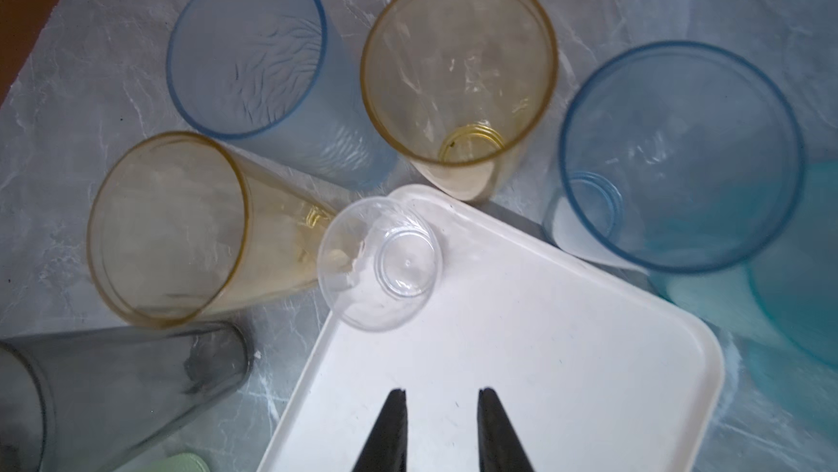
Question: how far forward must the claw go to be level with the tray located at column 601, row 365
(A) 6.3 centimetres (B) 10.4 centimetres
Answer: (B) 10.4 centimetres

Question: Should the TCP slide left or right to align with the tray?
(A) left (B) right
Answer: (B) right

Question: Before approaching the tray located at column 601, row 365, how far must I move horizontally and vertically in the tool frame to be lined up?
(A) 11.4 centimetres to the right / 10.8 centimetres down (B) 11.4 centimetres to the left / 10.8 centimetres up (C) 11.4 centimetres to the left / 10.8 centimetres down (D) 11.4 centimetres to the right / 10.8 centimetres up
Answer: (A) 11.4 centimetres to the right / 10.8 centimetres down

